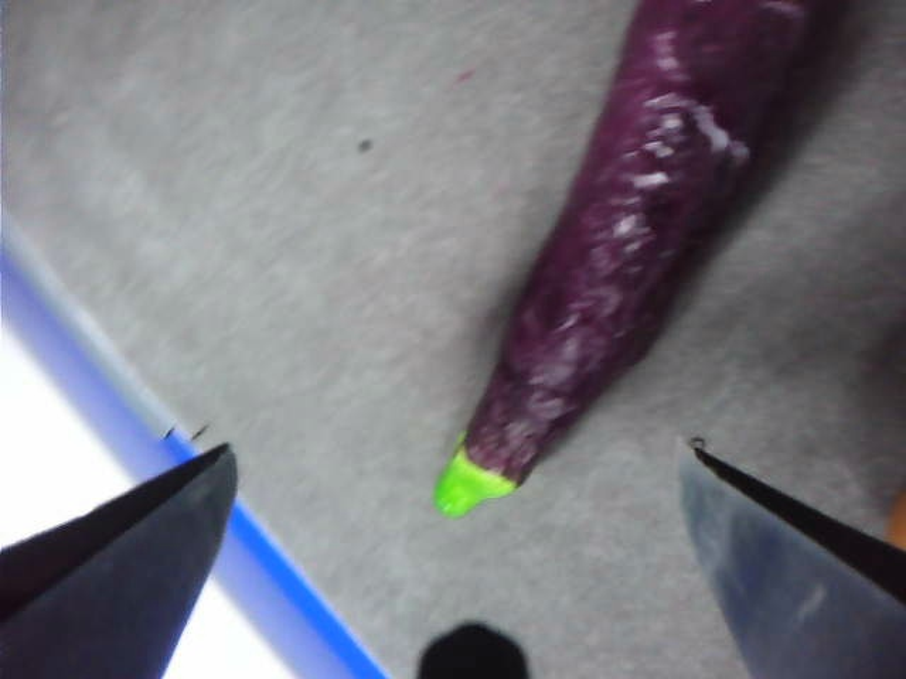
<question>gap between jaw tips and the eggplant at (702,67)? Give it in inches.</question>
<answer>3.6 in</answer>
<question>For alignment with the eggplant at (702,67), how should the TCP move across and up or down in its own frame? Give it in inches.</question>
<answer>1.9 in to the right / 3.0 in up</answer>
